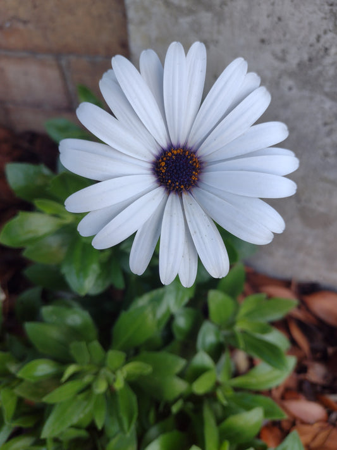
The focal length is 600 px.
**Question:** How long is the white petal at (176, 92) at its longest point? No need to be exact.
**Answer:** about 3 cm

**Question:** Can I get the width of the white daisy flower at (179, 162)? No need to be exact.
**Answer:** about 7 cm

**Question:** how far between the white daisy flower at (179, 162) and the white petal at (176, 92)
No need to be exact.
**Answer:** about 2 cm

